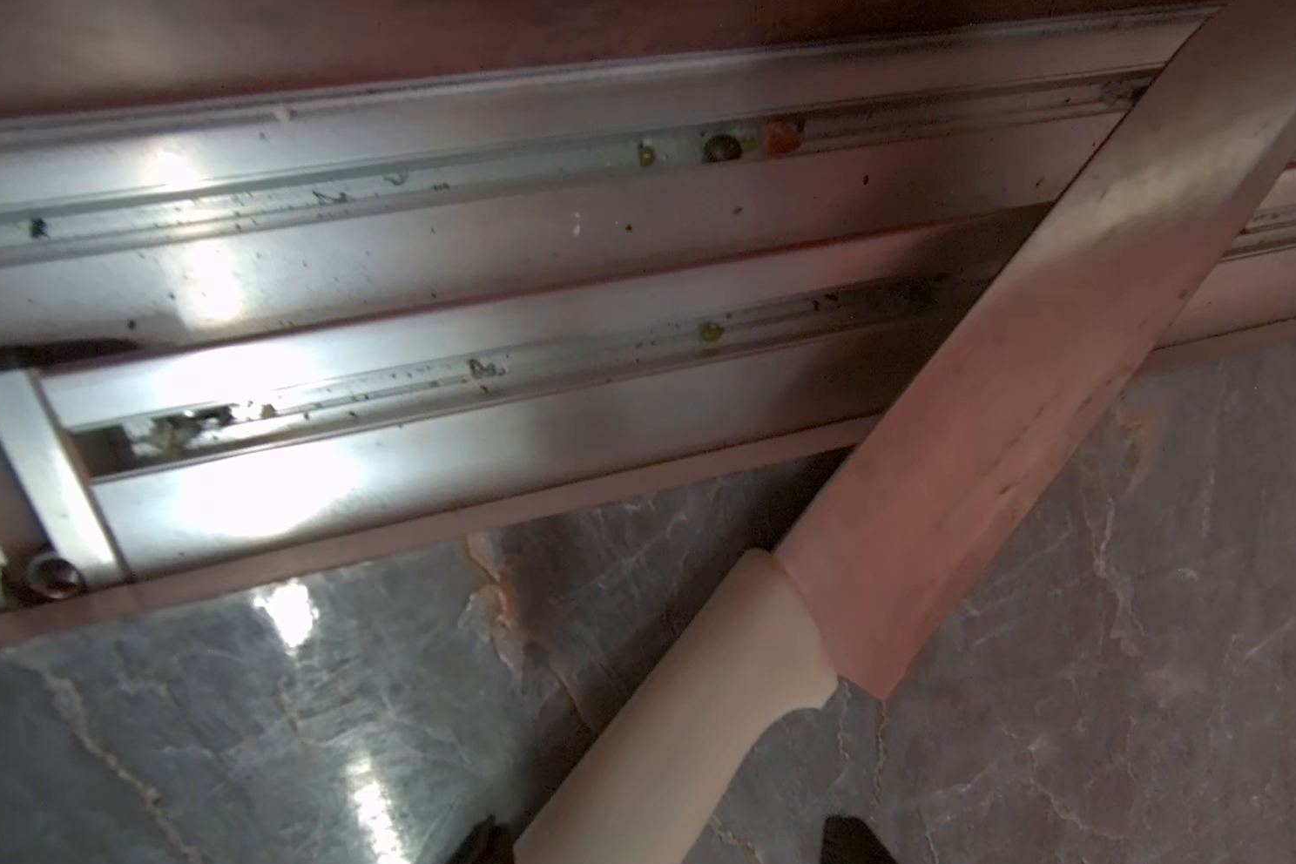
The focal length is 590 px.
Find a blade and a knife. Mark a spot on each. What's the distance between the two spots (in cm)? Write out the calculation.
Blade: pixel (903, 529), depth ≈ 11.3 cm
Knife: pixel (822, 610), depth ≈ 11.6 cm
Offset across the image ≈ 2.1 cm
Depth offset = 11.6 - 11.3 = 0.3 cm
Distance = sqrt(offset across the image^2 + depth offset^2) = sqrt(2.1^2 + 0.3^2) = 2.1 cm
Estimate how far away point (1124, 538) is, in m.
0.148
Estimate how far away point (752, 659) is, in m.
0.115
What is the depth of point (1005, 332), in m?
0.111
